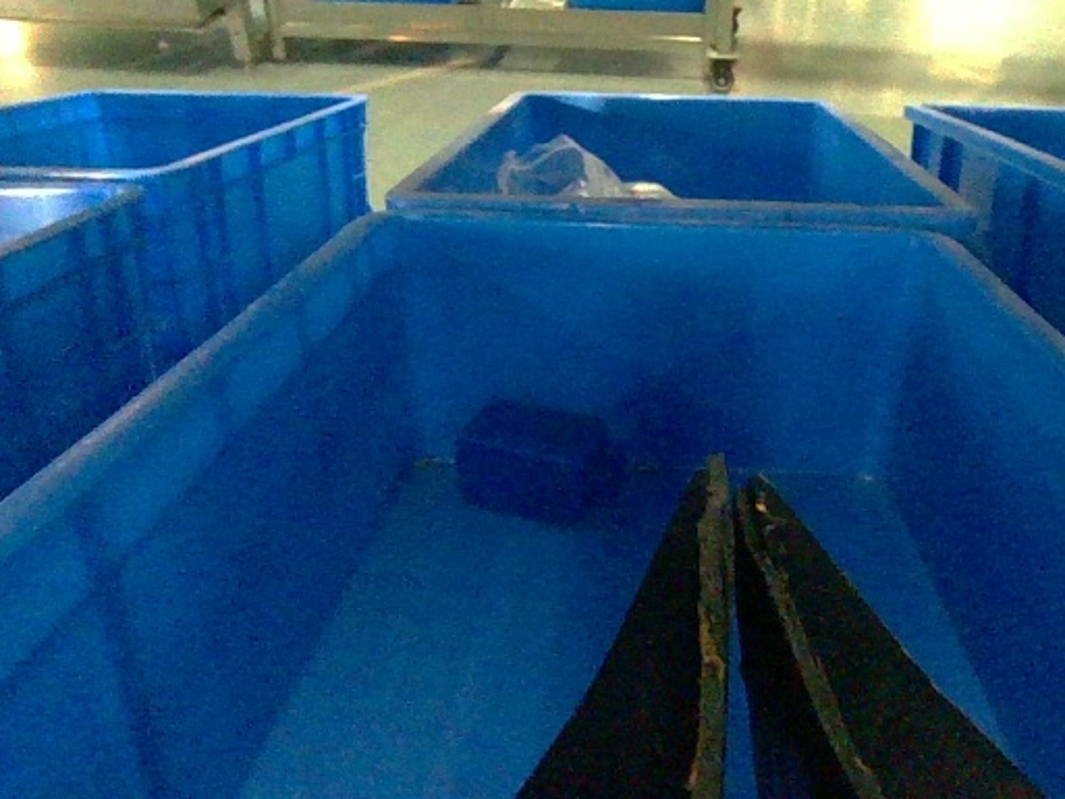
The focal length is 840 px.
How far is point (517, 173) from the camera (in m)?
0.745
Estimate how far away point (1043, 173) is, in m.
0.590
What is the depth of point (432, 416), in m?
0.501
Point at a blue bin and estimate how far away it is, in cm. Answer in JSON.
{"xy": [792, 177], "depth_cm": 91.9}
